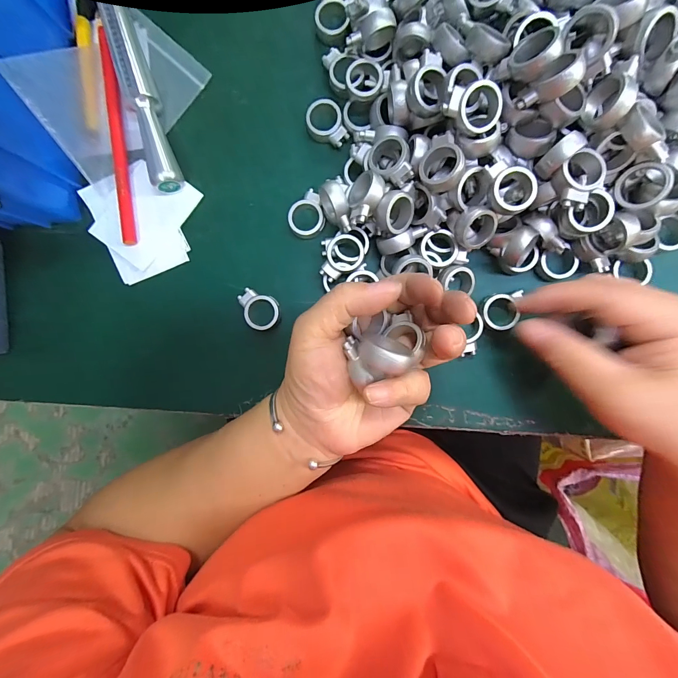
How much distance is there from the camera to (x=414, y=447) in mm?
325

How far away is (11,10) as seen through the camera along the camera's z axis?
202mm

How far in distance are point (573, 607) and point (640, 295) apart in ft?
0.525

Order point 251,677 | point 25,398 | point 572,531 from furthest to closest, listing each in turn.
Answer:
point 572,531
point 25,398
point 251,677

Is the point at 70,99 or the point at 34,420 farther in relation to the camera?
the point at 34,420

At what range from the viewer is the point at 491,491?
1.066ft

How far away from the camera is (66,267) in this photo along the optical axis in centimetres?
25.5

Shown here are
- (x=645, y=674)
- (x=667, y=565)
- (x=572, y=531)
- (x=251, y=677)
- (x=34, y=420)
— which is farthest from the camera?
(x=34, y=420)

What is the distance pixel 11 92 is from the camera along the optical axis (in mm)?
195

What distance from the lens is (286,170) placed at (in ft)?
0.806

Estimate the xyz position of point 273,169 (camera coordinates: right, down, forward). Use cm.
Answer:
(-4.9, -12.6, 24.5)

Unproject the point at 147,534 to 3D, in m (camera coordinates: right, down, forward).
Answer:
(-0.118, 0.121, 0.203)

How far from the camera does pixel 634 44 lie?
0.178 meters

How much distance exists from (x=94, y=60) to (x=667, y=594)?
0.550 m

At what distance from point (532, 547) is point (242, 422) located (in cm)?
18.3

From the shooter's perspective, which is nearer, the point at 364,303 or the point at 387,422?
the point at 364,303

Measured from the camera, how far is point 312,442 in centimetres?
19.0

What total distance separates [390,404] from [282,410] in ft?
0.215

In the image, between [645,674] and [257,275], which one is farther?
[257,275]

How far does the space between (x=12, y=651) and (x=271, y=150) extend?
0.963 ft

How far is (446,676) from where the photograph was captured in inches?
5.49

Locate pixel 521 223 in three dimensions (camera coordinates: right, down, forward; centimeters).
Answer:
(12.2, -7.7, 22.0)

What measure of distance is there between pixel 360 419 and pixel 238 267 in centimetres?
14.7
